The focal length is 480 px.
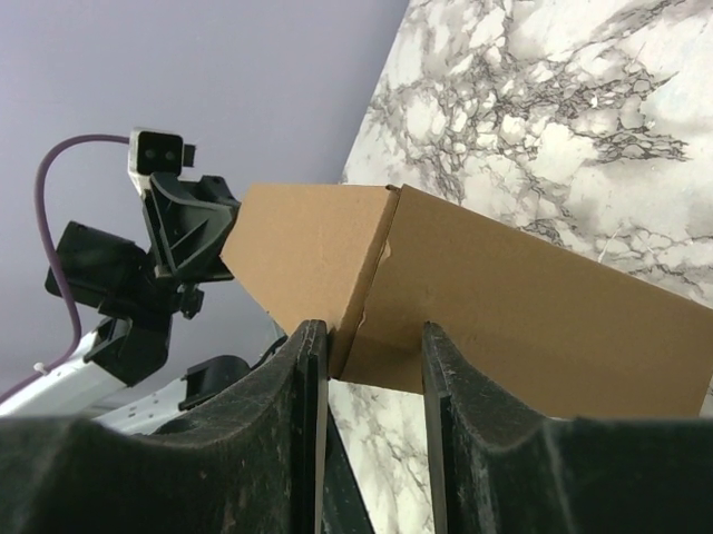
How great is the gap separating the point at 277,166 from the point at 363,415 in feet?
1.463

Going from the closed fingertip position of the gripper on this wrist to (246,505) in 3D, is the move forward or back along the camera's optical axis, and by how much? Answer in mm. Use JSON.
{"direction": "back", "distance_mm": 90}

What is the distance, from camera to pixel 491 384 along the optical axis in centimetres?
9.0

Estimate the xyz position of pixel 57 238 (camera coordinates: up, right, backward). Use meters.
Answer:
(0.042, -0.438, -0.746)

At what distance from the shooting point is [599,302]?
0.171 metres

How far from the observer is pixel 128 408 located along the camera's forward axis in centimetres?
59.4

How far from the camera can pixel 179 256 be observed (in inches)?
16.05

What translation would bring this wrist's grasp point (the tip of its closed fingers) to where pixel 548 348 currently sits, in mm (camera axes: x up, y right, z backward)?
(-9, 60, -17)

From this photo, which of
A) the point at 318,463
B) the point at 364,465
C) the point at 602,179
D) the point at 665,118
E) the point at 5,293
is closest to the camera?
the point at 318,463

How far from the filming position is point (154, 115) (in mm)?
717

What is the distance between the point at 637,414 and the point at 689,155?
14.8cm

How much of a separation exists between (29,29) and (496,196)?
0.632m

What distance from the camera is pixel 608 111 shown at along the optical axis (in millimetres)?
303

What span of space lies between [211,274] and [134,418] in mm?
264

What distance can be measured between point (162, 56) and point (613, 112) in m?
0.614

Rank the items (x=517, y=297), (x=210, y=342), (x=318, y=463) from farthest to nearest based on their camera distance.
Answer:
(x=210, y=342) > (x=517, y=297) > (x=318, y=463)

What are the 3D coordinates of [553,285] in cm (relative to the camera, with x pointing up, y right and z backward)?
(-0.6, 6.8, -16.3)

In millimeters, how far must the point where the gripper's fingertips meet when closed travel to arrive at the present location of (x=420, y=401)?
289

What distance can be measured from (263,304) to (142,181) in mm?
291

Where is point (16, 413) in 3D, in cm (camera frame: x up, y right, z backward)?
(-15.0, -34.7, -52.0)

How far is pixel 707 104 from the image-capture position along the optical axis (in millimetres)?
241

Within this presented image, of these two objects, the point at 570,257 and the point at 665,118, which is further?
the point at 665,118

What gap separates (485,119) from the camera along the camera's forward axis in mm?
433

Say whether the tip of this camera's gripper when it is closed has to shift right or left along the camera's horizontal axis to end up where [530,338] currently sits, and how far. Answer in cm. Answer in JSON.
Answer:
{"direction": "right", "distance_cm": 5.3}

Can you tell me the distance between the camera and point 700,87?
24.7 cm

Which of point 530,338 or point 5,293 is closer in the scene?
point 530,338

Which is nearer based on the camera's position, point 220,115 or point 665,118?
point 665,118
